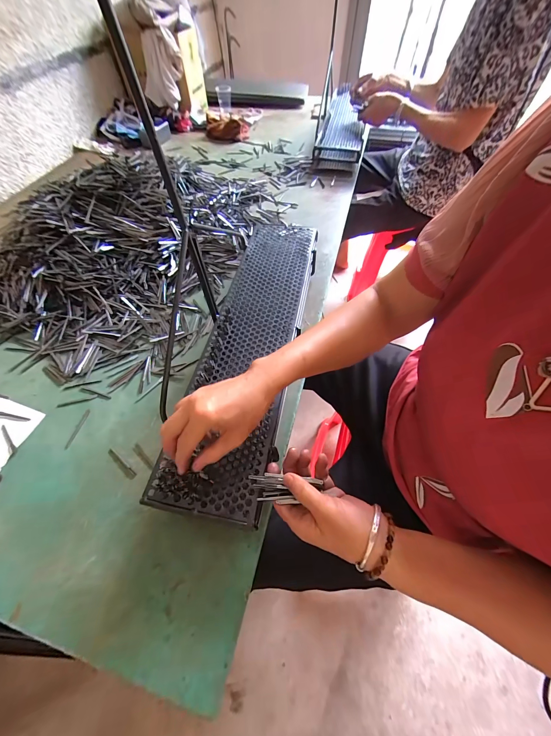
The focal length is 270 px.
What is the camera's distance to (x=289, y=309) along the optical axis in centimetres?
49.6

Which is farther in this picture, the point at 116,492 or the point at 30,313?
the point at 30,313

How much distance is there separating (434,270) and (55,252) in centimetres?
74.5

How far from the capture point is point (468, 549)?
0.272 m

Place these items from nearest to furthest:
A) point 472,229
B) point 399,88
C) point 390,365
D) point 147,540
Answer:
1. point 472,229
2. point 147,540
3. point 390,365
4. point 399,88

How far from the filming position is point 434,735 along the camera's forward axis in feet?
2.167

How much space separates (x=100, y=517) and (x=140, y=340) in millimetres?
320

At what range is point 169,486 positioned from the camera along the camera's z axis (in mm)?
328

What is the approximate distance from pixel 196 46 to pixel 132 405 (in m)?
1.824

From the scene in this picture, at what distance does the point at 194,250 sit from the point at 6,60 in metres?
1.192

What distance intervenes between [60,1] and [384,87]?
3.926ft

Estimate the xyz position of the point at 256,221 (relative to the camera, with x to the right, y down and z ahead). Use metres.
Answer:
(-0.056, -0.421, 0.776)

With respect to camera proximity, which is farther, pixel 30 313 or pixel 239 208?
pixel 239 208

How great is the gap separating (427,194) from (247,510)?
1.082 m

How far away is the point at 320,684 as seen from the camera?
2.332ft

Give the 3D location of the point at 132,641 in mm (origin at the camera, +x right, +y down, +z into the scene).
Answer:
(-163, 311, 306)

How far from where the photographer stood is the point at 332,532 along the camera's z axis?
25.5 centimetres

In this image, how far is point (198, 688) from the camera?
11.36 inches

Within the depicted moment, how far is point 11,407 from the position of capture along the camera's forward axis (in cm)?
48.2

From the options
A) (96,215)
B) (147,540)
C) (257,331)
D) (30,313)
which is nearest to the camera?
(147,540)

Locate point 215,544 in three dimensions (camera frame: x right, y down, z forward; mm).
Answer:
(-79, 234, 357)

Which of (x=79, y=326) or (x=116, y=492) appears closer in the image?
(x=116, y=492)

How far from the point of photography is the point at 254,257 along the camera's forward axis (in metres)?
0.578
